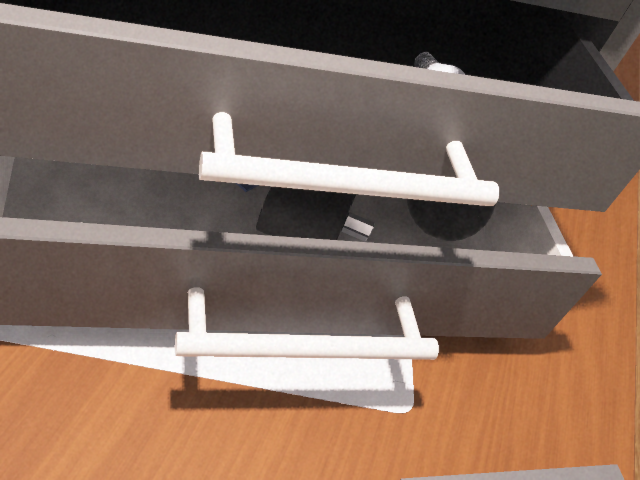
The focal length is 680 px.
The plug located at (311, 215) — depth? -> about 391 mm
The surface at (359, 237) — depth? -> about 426 mm
The surface at (460, 445) — depth? -> about 377 mm
The surface at (508, 25) — depth? -> about 464 mm
The surface at (482, 60) — depth? -> about 453 mm
The surface at (548, 377) — depth? -> about 427 mm
Not the pixel distance, the real one: how far is the surface at (508, 25) from the plug located at (311, 215)? -> about 201 mm
What's the depth of the surface at (205, 300) in this frame? -> about 339 mm
